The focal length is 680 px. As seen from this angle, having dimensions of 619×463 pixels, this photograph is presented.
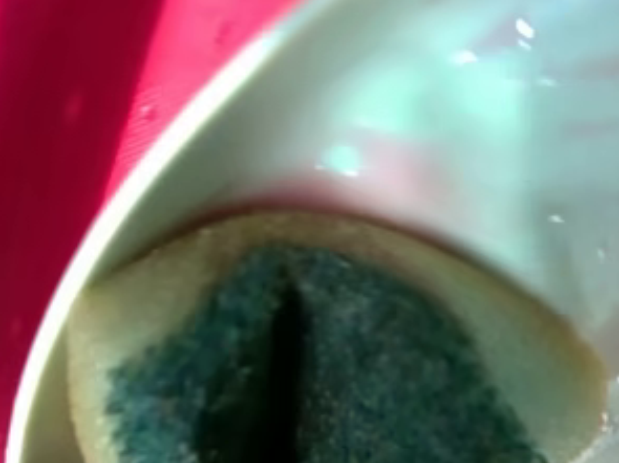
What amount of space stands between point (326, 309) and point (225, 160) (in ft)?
0.064

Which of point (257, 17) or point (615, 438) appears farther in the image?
point (615, 438)

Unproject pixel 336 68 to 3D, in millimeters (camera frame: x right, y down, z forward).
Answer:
(3, -17, 72)

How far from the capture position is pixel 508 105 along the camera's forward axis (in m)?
0.074

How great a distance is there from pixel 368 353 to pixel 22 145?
1.64 inches

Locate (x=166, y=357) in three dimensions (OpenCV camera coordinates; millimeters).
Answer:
(-15, 13, 70)

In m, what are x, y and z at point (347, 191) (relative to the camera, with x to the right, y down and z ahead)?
(0.004, -0.004, 0.079)

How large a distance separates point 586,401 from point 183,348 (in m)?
0.050

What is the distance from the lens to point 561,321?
8.3 centimetres

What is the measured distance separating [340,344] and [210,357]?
0.014m

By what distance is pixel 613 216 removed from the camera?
7.9cm

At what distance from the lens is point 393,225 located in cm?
8.0

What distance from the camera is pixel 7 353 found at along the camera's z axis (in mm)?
80

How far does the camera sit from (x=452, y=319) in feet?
0.247

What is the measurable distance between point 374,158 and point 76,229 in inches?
1.37

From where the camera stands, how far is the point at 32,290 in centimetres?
7.8

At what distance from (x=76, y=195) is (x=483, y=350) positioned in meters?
0.048

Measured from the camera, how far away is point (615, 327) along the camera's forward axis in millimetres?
84

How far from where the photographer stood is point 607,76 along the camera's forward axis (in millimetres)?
72
